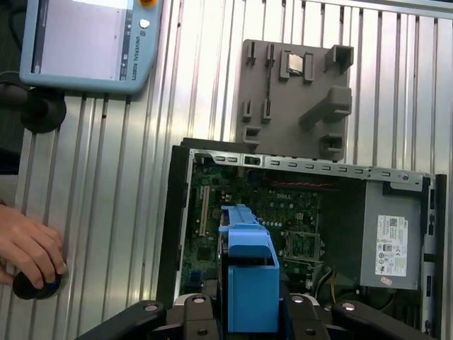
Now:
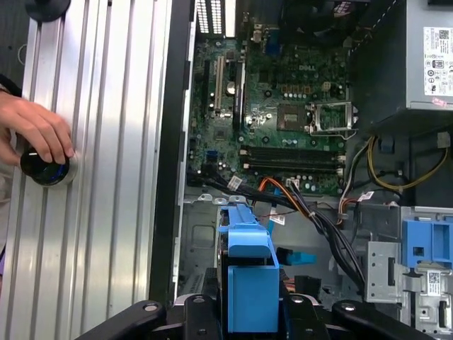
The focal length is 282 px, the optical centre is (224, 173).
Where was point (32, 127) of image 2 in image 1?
[27, 258]
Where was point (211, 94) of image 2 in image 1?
[197, 221]
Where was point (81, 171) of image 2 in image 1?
[71, 281]
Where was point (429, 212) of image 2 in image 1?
out of view
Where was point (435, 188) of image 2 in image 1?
hidden
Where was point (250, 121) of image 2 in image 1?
hidden
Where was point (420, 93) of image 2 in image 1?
[372, 273]
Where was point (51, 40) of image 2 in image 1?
[45, 150]
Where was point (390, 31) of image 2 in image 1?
[353, 202]
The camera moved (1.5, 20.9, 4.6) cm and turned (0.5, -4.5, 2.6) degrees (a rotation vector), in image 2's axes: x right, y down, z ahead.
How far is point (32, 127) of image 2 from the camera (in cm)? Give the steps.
Same point in image 1: (27, 258)
Lens distortion: small
Corrected for the turn = (27, 258) rotated by (-0.5, 4.5, -2.6) degrees = (62, 264)
Parallax in y = 264 − 127 = 137 px
Pixels from centre = 264 − 173 = 91 px
Depth = (focal length × move down − pixels from centre × move ahead) / parallax = (282 × 20.9 − 91 × 4.6) / 137 = (5893.8 − 418.6) / 137 = 5475.2 / 137 = 40.0 cm
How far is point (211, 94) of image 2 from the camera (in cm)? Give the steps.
Same point in image 1: (197, 221)
Lens distortion: small
Corrected for the turn = (197, 221) rotated by (-0.5, 4.5, -2.6) degrees = (221, 224)
Parallax in y = 224 − 94 = 130 px
Pixels from centre = 224 − 173 = 51 px
Depth = (focal length × move down − pixels from centre × move ahead) / parallax = (282 × 20.9 − 51 × 4.6) / 130 = (5893.8 − 234.6) / 130 = 5659.2 / 130 = 43.5 cm
